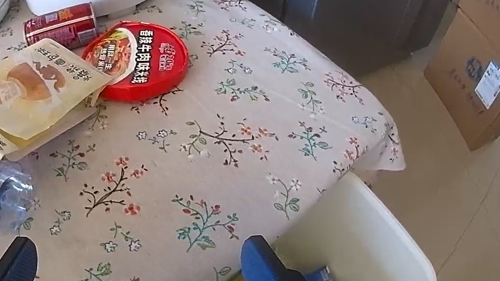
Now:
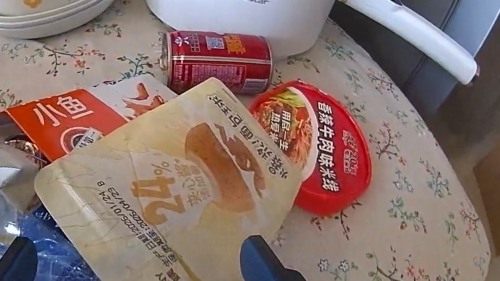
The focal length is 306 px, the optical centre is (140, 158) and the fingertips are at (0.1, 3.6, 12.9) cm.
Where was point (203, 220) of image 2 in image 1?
[12, 105]
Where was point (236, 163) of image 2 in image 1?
[42, 77]
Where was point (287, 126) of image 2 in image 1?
[112, 54]
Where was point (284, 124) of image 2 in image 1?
[109, 53]
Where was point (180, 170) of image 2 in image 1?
[1, 86]
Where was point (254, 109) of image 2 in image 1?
[88, 50]
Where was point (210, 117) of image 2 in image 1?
[30, 59]
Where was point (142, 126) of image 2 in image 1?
out of view
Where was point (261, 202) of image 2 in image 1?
[57, 94]
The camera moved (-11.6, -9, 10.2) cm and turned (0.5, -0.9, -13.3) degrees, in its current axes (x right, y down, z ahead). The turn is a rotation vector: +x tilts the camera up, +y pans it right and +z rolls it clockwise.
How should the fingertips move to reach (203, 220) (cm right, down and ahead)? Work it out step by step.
Match in image 1: (12, 105)
Lens distortion: too large to triangulate
Depth by eye ≈ 13.0 cm
Right of the camera = (x − centre x) × depth / focal length = (203 − 140) × 13.0 / 306 = 2.7 cm
Down from the camera = (y − centre y) × depth / focal length = (220 − 158) × 13.0 / 306 = 2.6 cm
Offset = (right, down, depth) − fingertips = (2.7, 2.6, 13.0) − (0.1, 3.6, 12.9) = (2.6, -1.0, 0.1) cm
If I closed now, would that point be between the fingertips? maybe
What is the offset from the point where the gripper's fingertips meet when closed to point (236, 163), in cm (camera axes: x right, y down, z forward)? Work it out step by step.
Match in image 1: (42, 77)
Lens distortion: small
Corrected for the turn = (42, 77) rotated by (-0.5, 0.9, 13.3) degrees = (68, 61)
Shift in x = 68 − 236 = -168 px
Pixels from centre = 68 − 140 = -72 px
Depth = (focal length × move right − pixels from centre × move ahead) / shift = (306 × (-11.6) − (-72) × 10.2) / (-168) = (-3549.6 − (-734.4)) / (-168) = -2815.2 / (-168) = 16.8 cm
Right of the camera ≈ 5.5 cm
Down from the camera ≈ 0.3 cm
Offset = (right, down, depth) − fingertips = (5.5, 0.3, 16.8) − (0.1, 3.6, 12.9) = (5.4, -3.3, 3.9) cm
If I closed now, would that point be between the fingertips? no
